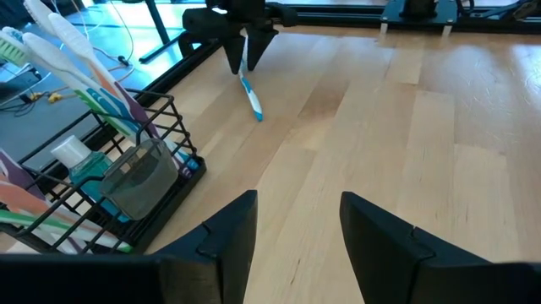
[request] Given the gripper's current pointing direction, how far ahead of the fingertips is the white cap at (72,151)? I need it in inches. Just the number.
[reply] 4.8
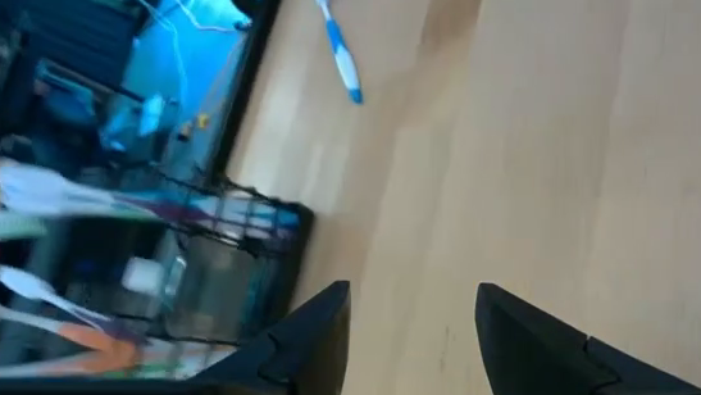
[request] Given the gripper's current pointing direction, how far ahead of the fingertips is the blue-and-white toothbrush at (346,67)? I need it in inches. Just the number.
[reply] 11.3
